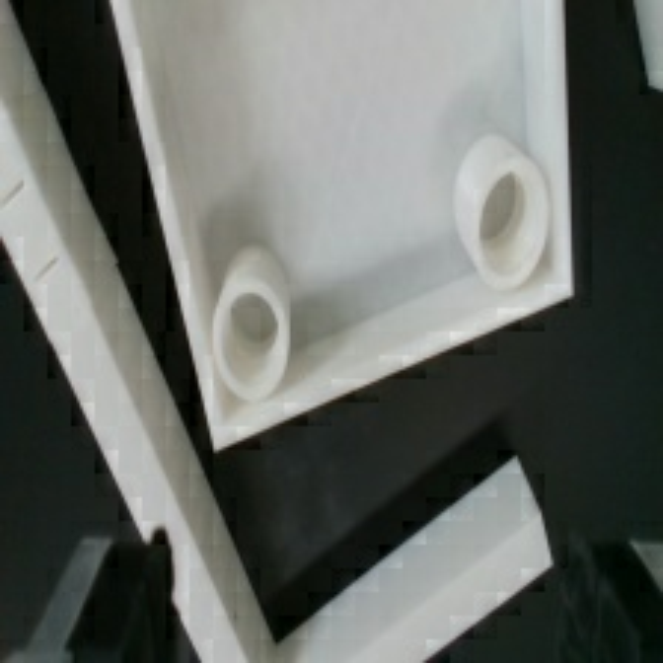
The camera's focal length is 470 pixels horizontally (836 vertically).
Could you estimate how far the spot at x=549, y=569 is from the camera? [centimeters] Say it as you would aloud.
Answer: twenty-seven centimetres
What's the distance to the spot at x=146, y=193 from the camera position? [centimeters] Say it as you would aloud.
Answer: twenty-one centimetres
Check whether the distance from the camera to the spot at x=72, y=401 is below 10 centimetres.
Answer: no
farther from camera: the spot at x=460, y=90 or the spot at x=119, y=513?
Answer: the spot at x=119, y=513
For this image, determine the depth of the spot at x=330, y=540. [centimeters] Say it as you would aloud.
Answer: twenty-five centimetres
What is the distance between the spot at x=415, y=247 and the spot at x=549, y=569, measured point to point? [centimeters] Say it as you would aloud.
Answer: fourteen centimetres
Give me the range from the camera to the spot at x=415, y=247. [centimeters] Say it as you would aloud.
Answer: twenty-two centimetres
